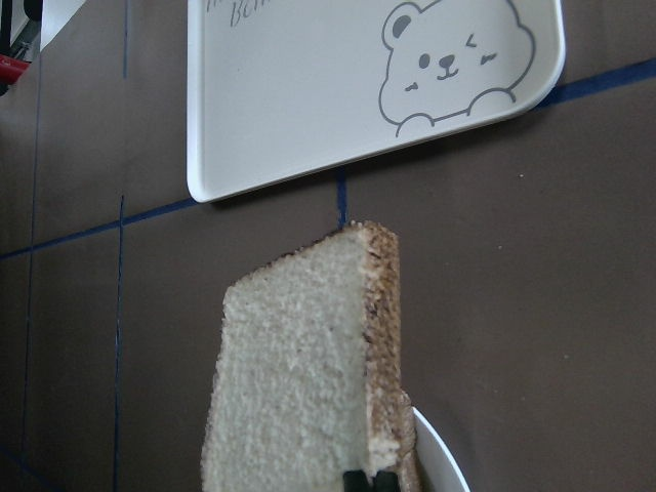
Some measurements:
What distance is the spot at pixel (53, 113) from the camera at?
35.1 inches
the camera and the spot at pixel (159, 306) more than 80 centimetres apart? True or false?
false
